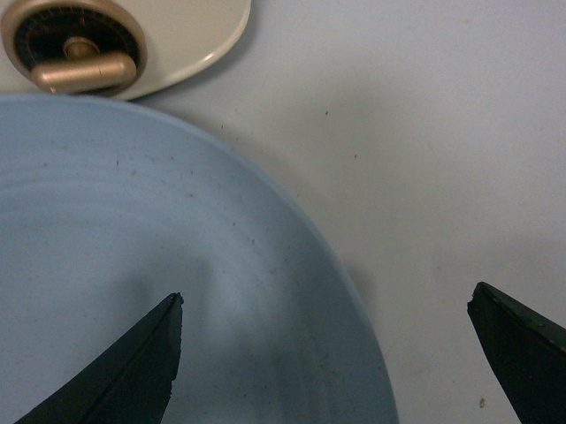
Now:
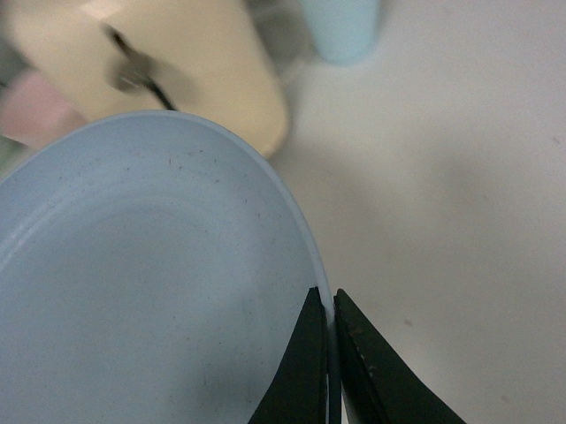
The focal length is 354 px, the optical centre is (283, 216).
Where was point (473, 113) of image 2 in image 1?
[530, 41]
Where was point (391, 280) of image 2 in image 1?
[432, 318]
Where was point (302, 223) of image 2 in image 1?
moved
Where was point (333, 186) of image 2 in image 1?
[319, 138]
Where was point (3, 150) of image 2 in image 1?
out of view
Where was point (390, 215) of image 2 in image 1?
[420, 198]
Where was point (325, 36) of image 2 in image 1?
out of view
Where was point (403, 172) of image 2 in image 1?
[435, 124]
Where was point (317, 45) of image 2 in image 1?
out of view
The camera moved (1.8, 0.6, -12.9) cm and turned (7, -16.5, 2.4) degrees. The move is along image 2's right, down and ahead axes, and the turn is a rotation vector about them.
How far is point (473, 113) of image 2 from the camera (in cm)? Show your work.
Same point in image 1: (530, 41)
Lens distortion: small
Corrected for the turn = (530, 41) rotated by (-7, 16.5, -2.4) degrees = (691, 36)
Shift in x = 691 - 473 = 218 px
Pixels from centre = 691 - 283 = 408 px
Depth = (focal length * move right - pixels from centre * move ahead) / shift = (354 * 1.8 - 408 * (-12.9)) / 218 = (637.2 - (-5263.2)) / 218 = 5900.4 / 218 = 27.1 cm
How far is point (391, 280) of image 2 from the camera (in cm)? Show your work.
Same point in image 1: (432, 318)
Lens distortion: small
Corrected for the turn = (432, 318) rotated by (-7, 16.5, -2.4) degrees = (592, 383)
Shift in x = 592 - 391 = 201 px
Pixels from centre = 592 - 283 = 309 px
Depth = (focal length * move right - pixels from centre * move ahead) / shift = (354 * 1.8 - 309 * (-12.9)) / 201 = (637.2 - (-3986.1)) / 201 = 4623.3 / 201 = 23.0 cm
